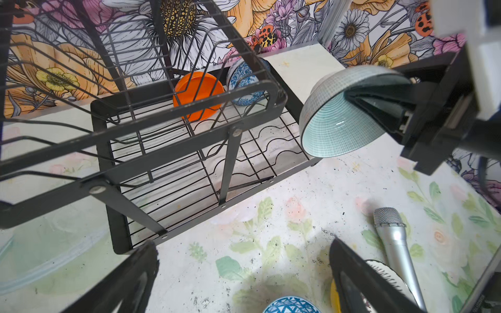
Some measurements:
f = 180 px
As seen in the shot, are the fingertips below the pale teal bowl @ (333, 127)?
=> Yes.
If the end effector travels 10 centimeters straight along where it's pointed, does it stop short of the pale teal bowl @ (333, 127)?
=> Yes.
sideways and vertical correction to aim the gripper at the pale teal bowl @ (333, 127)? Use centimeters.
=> Right by 12.1 centimeters, up by 0.9 centimeters.
